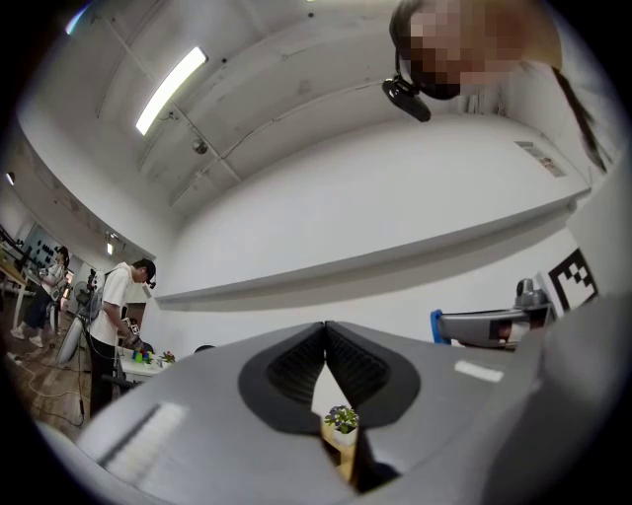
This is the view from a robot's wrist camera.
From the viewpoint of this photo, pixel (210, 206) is 73.0 in away.
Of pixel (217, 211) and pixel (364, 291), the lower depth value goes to pixel (364, 291).
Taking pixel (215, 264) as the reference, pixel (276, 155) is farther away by 21.7 in.
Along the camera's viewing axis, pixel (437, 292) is 21.4 in out.
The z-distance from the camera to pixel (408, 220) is 24.3 in.
